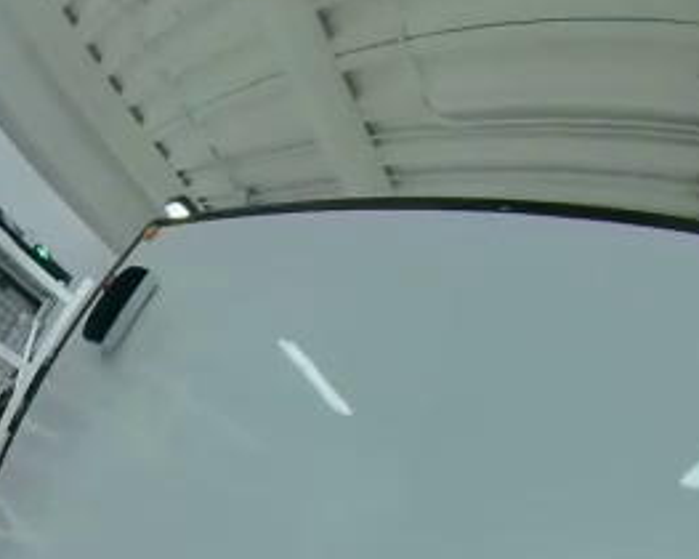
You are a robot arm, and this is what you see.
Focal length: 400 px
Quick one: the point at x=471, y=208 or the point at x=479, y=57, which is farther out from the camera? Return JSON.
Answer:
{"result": "point at x=479, y=57"}
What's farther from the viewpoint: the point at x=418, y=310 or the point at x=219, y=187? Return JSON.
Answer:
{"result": "point at x=219, y=187"}
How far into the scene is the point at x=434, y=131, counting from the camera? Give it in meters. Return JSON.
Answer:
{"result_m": 1.79}
